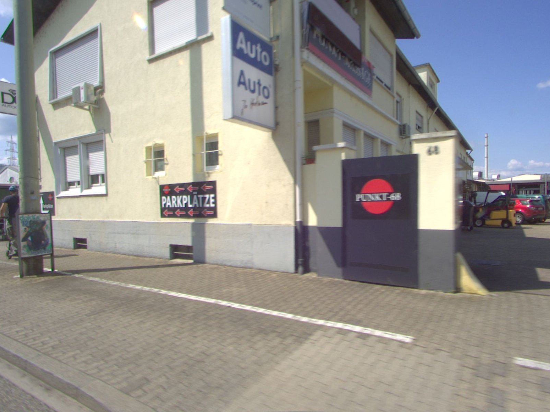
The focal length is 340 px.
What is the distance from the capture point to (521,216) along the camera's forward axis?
20.9 m

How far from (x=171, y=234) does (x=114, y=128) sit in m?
3.74

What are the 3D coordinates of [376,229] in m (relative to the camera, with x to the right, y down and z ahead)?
(1.67, 0.37, 5.43)

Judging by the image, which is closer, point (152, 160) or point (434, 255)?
point (434, 255)

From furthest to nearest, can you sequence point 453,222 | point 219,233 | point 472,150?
point 472,150 → point 219,233 → point 453,222

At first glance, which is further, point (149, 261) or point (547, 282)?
point (149, 261)

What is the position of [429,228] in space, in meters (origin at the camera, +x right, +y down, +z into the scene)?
(2.35, 0.33, 4.98)

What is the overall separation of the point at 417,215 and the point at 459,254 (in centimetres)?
88

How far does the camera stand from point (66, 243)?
11629 millimetres

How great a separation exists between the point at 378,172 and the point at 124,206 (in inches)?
288

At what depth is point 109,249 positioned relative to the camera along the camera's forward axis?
10123 mm

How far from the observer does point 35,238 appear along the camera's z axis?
7.48 m

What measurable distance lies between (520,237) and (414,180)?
37.9 feet

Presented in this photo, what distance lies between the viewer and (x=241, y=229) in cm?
717

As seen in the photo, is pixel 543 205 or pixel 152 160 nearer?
pixel 152 160

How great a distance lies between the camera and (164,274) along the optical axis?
270 inches

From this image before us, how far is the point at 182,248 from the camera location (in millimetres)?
8559

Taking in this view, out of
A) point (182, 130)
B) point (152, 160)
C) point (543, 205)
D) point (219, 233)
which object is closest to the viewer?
point (219, 233)

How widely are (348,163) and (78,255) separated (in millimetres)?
8088

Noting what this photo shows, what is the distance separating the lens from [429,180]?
499 cm

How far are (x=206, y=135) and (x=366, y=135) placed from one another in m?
4.85

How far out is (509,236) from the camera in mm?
13927

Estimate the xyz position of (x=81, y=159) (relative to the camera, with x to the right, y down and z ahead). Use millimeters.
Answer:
(-6091, -1406, 11129)
